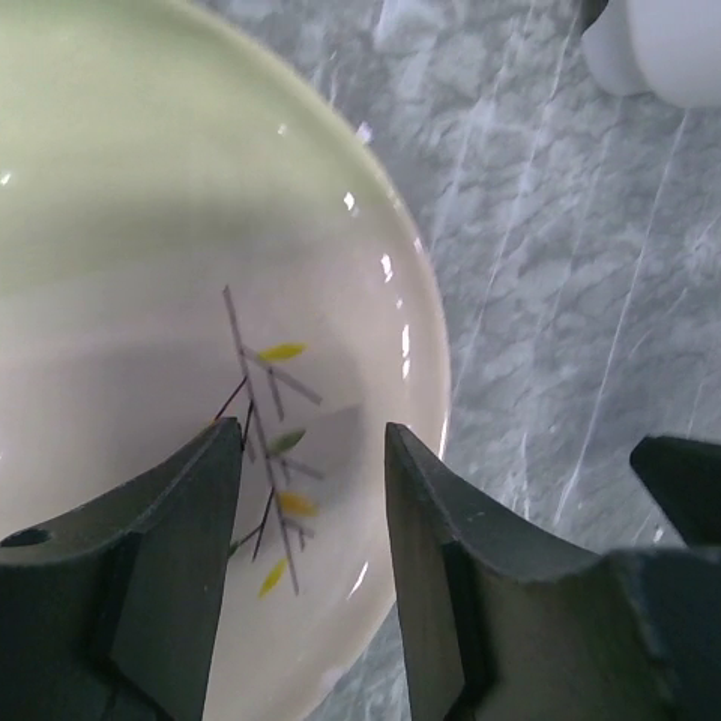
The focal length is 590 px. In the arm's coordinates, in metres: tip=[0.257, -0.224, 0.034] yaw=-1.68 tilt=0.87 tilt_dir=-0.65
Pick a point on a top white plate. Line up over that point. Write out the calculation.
Top white plate: pixel (86, 173)
Where the gripper would land: (275, 415)
Error right in the picture ≈ -0.047 m
Error up in the picture ≈ 0.063 m
Picture right, in the arm's axes = (cos(yaw), sin(yaw)) = (cos(-1.68), sin(-1.68)) = (-0.109, -0.994)
Picture up, in the arm's axes = (-sin(yaw), cos(yaw)) = (0.994, -0.109)
Move = error right · picture right + error up · picture up = -0.047 · (-0.109, -0.994) + 0.063 · (0.994, -0.109) = (0.068, 0.040) m
Goal = tip + move = (0.257, -0.224) + (0.068, 0.040) = (0.325, -0.184) m
Length of the move = √(0.068² + 0.040²) = 0.079 m
Lined up before moving (within 0.02 m)? 0.079 ≥ 0.02, so no
